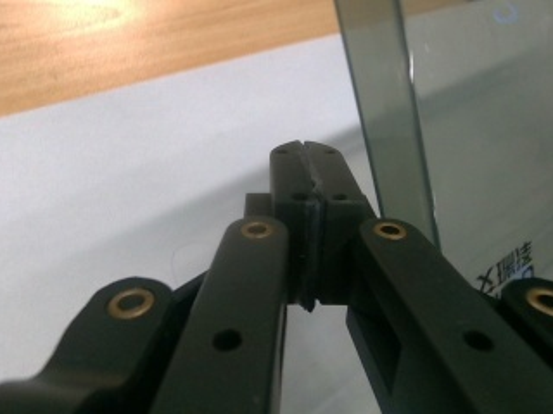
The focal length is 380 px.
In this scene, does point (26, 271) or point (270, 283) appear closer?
point (270, 283)

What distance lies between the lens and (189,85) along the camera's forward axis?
0.495 feet

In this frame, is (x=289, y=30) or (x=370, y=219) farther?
(x=289, y=30)

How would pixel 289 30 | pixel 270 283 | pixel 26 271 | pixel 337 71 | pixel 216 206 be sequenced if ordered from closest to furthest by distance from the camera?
pixel 270 283 → pixel 26 271 → pixel 216 206 → pixel 337 71 → pixel 289 30

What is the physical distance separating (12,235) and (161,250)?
43mm

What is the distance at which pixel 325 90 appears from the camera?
0.17 meters

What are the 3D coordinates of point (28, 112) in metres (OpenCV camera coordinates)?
(-0.085, -0.032, 0.128)

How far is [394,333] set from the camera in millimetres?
71

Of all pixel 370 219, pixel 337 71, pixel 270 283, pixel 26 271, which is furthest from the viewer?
pixel 337 71

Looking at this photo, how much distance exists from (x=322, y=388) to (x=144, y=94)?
0.12m

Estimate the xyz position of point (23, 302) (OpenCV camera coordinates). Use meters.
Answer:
(-0.072, 0.027, 0.106)

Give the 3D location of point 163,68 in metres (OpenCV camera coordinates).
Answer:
(-0.053, -0.065, 0.175)

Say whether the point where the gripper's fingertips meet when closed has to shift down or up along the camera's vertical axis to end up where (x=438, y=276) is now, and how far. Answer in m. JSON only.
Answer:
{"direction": "down", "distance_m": 0.017}

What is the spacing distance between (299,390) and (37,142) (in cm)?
11.8

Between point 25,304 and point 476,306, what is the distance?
4.47 inches

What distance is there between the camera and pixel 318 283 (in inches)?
3.66

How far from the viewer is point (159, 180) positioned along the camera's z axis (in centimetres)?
13.2

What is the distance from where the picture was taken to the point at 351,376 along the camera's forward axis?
0.12 meters

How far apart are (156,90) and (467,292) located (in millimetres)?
129

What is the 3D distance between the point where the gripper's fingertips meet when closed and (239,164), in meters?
0.04

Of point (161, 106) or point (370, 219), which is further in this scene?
point (161, 106)

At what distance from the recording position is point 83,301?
110 mm

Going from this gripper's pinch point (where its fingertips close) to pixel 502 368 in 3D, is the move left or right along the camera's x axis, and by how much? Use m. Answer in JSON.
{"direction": "right", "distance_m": 0.025}

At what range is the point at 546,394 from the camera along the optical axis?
0.04 meters

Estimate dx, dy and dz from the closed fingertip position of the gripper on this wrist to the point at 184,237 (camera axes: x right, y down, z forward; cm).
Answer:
(-3.6, 1.5, 1.8)

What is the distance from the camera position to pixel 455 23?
0.22m
